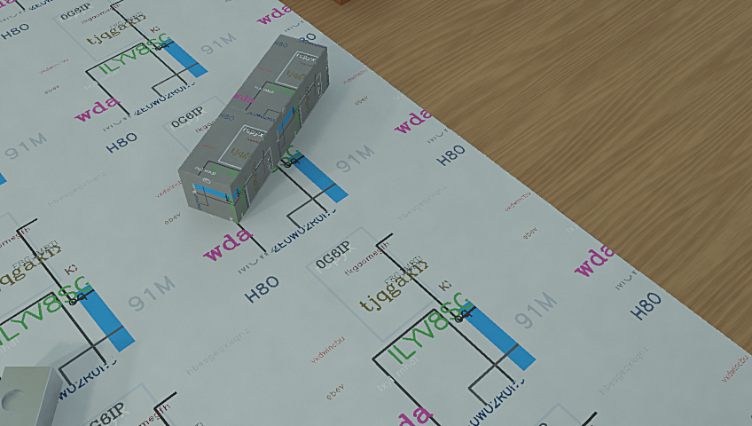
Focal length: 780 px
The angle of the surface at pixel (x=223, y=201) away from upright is 0 degrees.
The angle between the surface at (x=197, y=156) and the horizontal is 0 degrees.
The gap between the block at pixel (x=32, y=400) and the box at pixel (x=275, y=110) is 17.9 cm.
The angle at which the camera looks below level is 52 degrees.
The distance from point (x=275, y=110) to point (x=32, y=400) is 30.2 cm.
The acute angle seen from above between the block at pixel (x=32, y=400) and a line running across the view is 90 degrees.
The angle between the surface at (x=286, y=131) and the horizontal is 90 degrees.
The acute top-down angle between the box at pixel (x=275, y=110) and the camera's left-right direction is 68 degrees.
